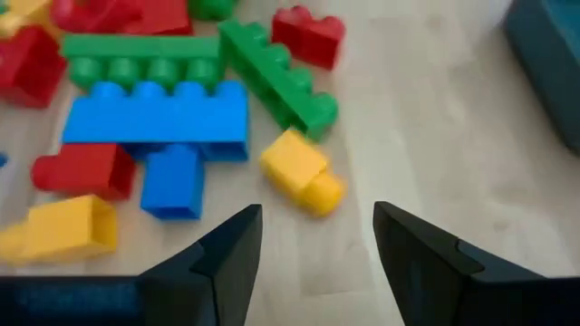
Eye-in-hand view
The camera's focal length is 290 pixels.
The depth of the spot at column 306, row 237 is 8.3 in.
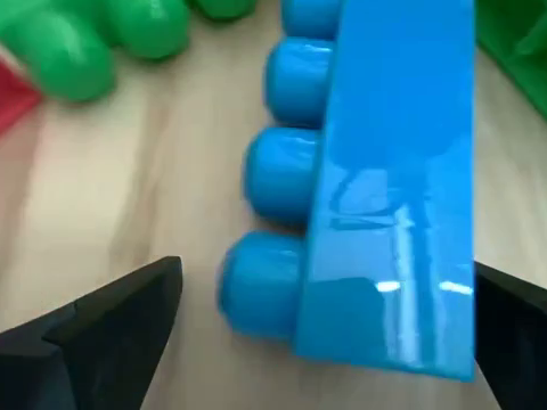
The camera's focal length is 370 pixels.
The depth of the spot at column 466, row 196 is 3.2 in.
